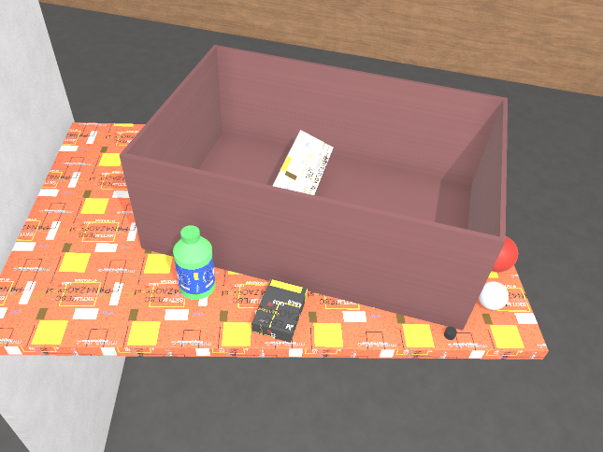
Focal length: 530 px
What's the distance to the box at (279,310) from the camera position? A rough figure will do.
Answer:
About 0.88 m
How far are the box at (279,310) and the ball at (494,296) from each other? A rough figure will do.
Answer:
About 0.37 m
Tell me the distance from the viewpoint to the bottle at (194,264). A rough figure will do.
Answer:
About 0.86 m
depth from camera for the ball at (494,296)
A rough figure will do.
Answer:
About 0.91 m
